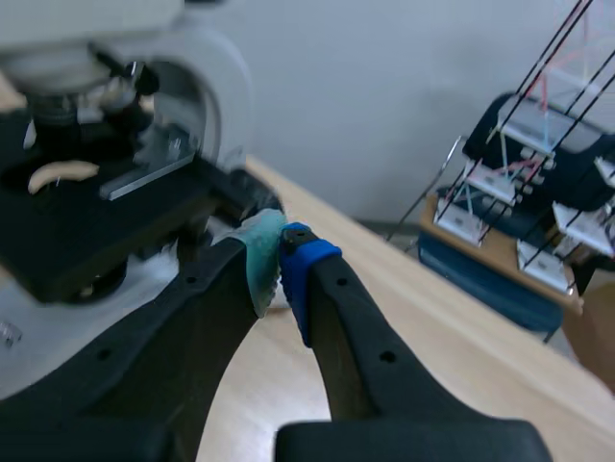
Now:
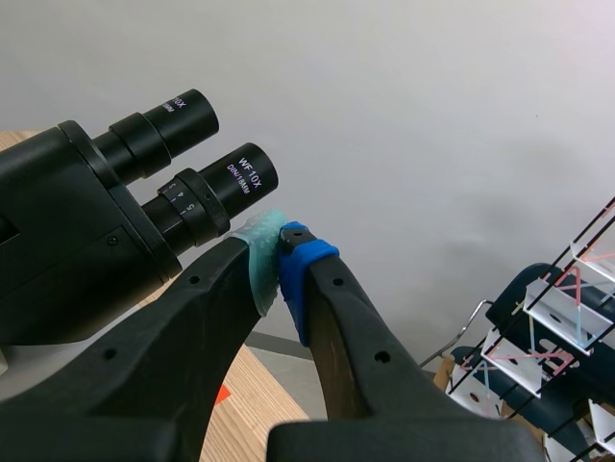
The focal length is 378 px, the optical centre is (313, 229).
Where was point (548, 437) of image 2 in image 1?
[520, 241]
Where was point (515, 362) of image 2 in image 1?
[492, 180]
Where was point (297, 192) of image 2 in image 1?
[271, 56]
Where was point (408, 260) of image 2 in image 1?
[386, 114]
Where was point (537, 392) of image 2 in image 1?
[512, 199]
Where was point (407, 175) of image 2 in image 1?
[378, 21]
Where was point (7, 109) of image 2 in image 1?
out of view
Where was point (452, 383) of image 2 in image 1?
[438, 212]
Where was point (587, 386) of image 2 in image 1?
[550, 194]
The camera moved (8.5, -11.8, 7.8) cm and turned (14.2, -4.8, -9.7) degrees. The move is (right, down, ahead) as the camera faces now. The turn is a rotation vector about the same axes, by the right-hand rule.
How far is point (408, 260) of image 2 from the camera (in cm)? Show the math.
Match in image 1: (386, 114)
Lens distortion: small
Without the rotation = (386, 114) rotated by (-14.2, 4.8, 9.7) degrees = (426, 225)
Parallax in y = 225 − 260 = -35 px
Pixels from centre = 225 − 229 = -4 px
Depth = (focal length × move down − pixels from centre × move ahead) ÷ parallax = (378 × (-11.8) − (-4) × 7.8) ÷ (-35) = (-4460.4 − (-31.2)) ÷ (-35) = -4429.2 ÷ (-35) = 126.5 cm
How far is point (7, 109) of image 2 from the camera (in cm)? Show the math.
Match in image 1: out of view, so can't triangulate
Depth by eye ≈ 92.2 cm
